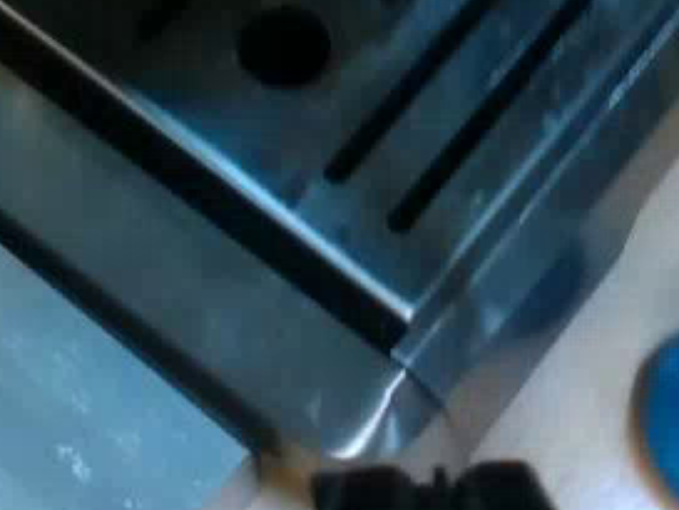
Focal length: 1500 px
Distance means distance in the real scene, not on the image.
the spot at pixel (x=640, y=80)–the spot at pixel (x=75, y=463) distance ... 0.13 m.
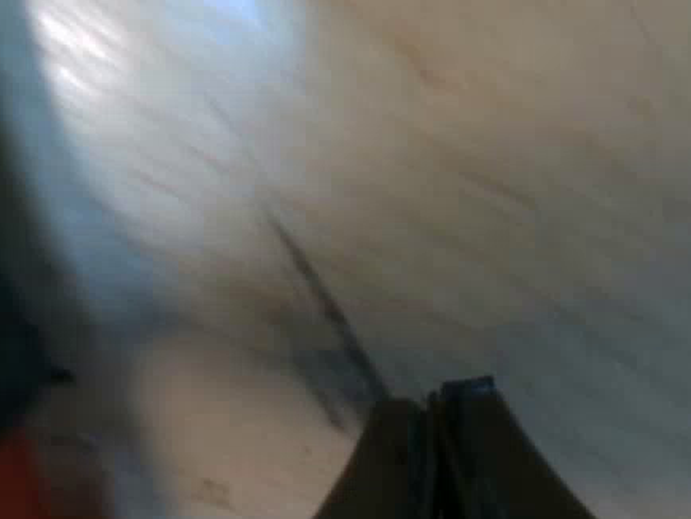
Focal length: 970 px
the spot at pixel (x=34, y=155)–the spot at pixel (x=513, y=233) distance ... 0.06 m.
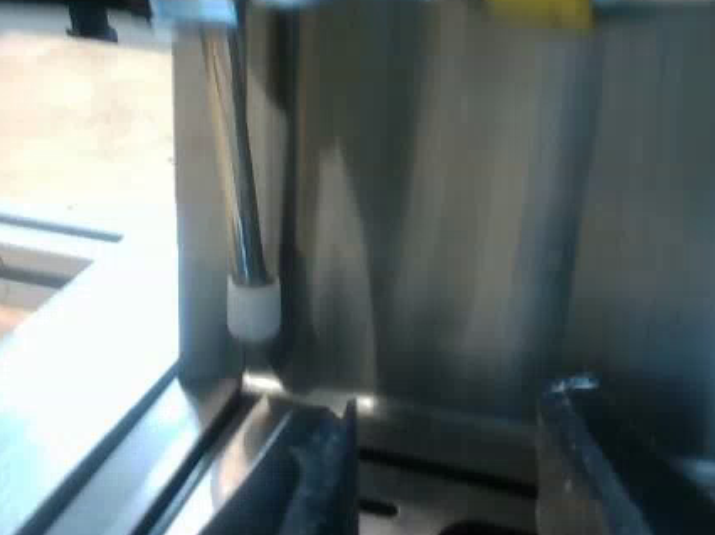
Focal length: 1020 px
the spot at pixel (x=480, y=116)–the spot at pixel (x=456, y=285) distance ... 0.04 m.
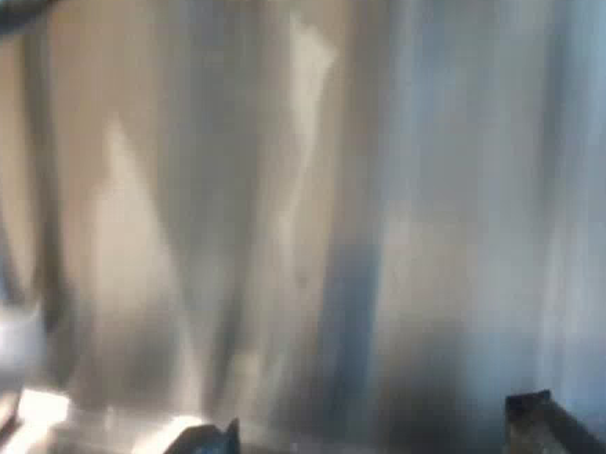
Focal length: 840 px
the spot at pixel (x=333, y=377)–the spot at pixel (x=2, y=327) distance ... 0.09 m.
